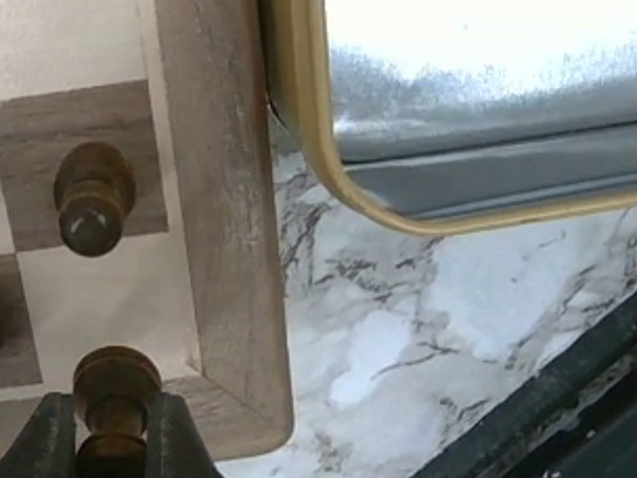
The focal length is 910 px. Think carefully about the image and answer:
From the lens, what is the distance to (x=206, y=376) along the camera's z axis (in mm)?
191

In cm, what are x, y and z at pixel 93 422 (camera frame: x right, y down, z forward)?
(-3.9, 3.2, 15.3)

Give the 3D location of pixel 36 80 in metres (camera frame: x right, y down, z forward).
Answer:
(-0.052, -0.029, 0.163)

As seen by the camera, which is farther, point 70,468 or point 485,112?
point 485,112

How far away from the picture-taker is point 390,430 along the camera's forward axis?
0.768 ft

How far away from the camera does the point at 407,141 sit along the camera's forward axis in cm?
20.3

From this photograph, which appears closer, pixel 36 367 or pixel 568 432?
pixel 36 367

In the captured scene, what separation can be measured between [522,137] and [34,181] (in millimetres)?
107

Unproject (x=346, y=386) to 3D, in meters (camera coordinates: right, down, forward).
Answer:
(0.006, 0.037, 0.227)

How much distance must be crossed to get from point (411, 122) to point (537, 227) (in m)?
0.043

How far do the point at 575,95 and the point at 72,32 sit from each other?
11.0 cm

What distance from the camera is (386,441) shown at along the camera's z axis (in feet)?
0.772

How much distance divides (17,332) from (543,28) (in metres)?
0.127

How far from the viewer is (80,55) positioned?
0.536 feet

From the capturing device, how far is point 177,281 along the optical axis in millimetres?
182

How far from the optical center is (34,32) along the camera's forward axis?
0.525 ft

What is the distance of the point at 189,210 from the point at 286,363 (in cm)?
4.1

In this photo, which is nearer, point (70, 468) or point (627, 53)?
point (70, 468)

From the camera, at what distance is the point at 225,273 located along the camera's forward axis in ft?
0.603

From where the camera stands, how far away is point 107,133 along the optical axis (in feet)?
0.555

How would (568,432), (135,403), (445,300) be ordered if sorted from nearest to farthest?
(135,403), (445,300), (568,432)

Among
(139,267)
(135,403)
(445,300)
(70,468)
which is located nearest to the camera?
(70,468)

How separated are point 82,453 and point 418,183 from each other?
3.09 inches
